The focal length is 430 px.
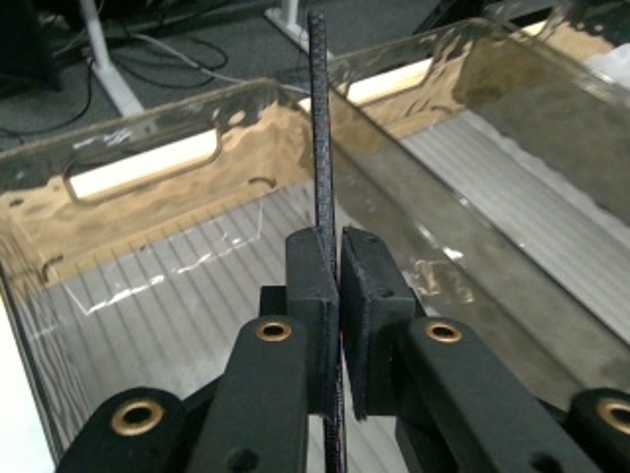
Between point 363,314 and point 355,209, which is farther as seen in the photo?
point 355,209

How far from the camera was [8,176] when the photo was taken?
184 millimetres

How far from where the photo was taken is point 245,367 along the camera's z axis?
0.207 ft

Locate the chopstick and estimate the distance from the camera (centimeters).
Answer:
(319, 119), 14.2 centimeters

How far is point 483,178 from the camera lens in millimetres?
323

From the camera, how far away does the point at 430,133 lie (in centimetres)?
35.1

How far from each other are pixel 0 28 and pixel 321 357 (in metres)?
1.44

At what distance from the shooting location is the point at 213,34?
1699mm

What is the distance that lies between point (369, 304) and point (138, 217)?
206mm

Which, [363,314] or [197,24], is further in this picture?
[197,24]

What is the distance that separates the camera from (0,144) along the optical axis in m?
1.22

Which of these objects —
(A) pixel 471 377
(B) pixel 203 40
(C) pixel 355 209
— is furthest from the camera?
(B) pixel 203 40

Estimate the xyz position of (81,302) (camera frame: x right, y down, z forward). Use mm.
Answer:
(-125, 35, 222)

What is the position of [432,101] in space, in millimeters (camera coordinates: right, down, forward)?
(95, -110, 353)

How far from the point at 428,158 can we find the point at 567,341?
7.25 inches

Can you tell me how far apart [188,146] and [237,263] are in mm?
72

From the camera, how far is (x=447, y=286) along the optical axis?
0.606 ft

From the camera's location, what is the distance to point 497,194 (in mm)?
315
